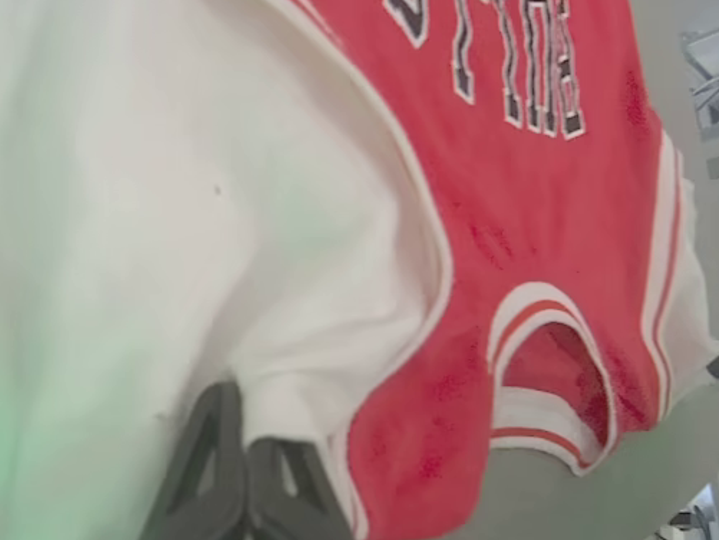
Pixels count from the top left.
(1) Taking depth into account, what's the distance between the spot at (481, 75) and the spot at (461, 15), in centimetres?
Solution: Somewhere around 2 centimetres.
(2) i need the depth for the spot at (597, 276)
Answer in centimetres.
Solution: Its depth is about 31 centimetres.
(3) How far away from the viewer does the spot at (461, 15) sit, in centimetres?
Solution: Estimated at 25 centimetres.
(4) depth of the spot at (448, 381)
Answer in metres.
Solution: Looks like 0.21 metres.
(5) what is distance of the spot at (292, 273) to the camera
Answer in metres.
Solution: Approximately 0.14 metres.
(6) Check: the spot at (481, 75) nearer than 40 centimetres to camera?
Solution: Yes
